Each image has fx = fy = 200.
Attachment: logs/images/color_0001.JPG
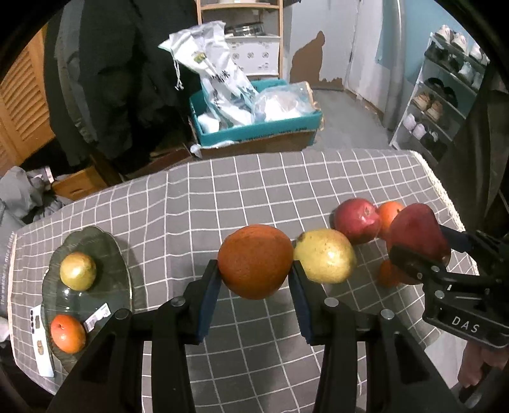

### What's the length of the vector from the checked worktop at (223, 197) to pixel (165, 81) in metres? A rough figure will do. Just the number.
0.41

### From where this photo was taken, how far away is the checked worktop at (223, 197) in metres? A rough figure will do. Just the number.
0.30

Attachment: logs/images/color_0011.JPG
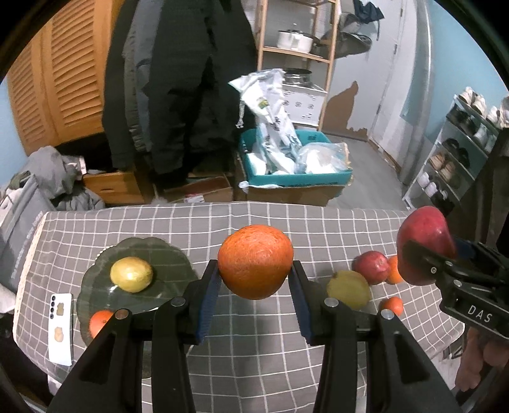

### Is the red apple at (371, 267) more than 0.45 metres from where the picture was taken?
no

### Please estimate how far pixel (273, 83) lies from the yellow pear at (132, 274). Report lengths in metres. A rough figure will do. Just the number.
0.65

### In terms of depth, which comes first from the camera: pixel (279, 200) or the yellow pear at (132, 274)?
yellow pear at (132, 274)

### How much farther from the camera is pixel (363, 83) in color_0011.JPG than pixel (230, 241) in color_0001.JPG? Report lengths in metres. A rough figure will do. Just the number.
1.13

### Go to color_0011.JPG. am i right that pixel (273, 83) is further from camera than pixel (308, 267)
yes

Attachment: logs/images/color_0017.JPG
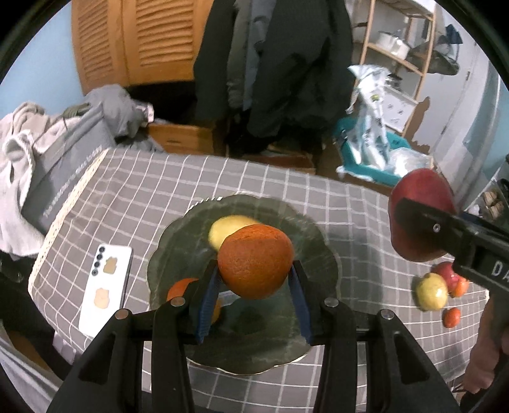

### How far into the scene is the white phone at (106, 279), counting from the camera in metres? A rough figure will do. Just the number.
0.23

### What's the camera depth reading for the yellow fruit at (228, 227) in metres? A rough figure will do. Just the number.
0.26

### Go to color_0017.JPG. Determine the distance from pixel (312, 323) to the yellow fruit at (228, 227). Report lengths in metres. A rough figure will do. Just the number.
0.20

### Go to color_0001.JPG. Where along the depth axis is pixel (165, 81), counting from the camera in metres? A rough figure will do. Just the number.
0.41

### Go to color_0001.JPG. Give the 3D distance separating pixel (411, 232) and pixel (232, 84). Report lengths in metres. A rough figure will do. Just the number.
0.52

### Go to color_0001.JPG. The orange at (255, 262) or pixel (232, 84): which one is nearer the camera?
orange at (255, 262)

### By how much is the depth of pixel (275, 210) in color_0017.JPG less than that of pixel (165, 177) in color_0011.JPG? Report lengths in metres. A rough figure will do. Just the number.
0.52

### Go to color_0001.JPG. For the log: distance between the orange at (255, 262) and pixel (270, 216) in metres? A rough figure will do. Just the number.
0.20

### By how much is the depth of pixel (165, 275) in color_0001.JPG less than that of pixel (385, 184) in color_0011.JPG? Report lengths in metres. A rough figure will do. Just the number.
1.00

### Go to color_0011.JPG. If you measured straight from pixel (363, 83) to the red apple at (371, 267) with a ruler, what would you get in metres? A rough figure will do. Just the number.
1.74

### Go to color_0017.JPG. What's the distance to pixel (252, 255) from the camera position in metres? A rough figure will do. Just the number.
0.10

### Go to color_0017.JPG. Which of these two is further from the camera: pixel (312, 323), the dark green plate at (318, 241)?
dark green plate at (318, 241)

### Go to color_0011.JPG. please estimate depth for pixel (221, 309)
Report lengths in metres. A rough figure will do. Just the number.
0.27

